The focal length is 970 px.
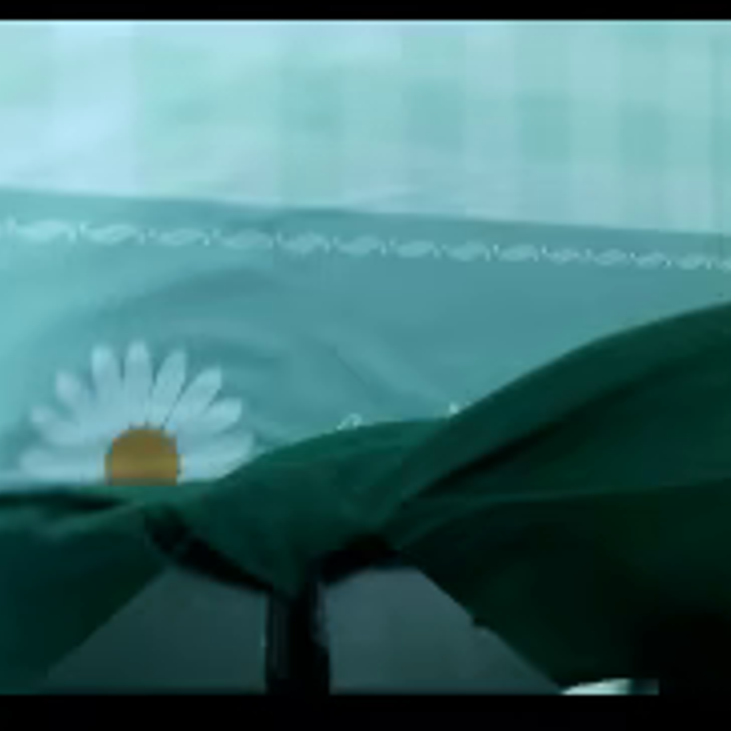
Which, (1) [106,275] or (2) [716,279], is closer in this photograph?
(1) [106,275]

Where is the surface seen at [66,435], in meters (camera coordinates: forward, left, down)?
(0.458, 0.144, 0.034)

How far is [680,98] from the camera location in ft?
2.137

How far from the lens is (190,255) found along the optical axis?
493mm

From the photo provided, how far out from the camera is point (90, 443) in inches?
18.24

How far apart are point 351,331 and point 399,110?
13.1 cm

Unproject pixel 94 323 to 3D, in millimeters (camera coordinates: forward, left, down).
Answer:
(468, 133, -21)

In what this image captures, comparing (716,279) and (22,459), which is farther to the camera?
(716,279)

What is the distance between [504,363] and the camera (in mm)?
577

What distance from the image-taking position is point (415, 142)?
0.556m

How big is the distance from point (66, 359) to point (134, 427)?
0.156 ft

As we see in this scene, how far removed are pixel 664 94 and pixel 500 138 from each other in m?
0.137

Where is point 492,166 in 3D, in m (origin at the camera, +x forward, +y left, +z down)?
(0.580, -0.075, -0.118)

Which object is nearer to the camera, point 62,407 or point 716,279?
point 62,407

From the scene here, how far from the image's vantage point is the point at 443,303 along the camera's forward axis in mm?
560

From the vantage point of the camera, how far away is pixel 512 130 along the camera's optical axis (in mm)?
588

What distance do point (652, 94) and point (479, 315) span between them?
0.202m

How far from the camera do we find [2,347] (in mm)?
447

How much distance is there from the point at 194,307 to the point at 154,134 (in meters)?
0.091

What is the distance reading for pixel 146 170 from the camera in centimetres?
48.5

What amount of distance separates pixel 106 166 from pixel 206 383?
0.120 meters
